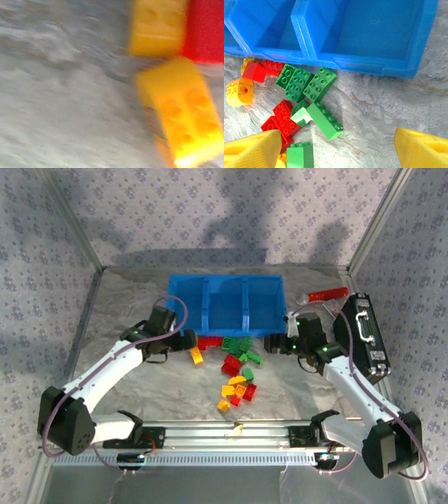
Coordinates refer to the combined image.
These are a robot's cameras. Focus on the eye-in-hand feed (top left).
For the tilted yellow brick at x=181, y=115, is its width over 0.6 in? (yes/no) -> Yes.
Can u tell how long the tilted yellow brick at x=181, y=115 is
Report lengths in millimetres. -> Roughly 62 mm.
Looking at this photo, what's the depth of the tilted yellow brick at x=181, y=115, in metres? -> Roughly 0.188 m.
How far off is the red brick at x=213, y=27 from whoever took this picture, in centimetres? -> Roughly 20.4 cm.
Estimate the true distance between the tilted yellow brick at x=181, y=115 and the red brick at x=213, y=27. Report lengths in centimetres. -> Roughly 5.6 cm.
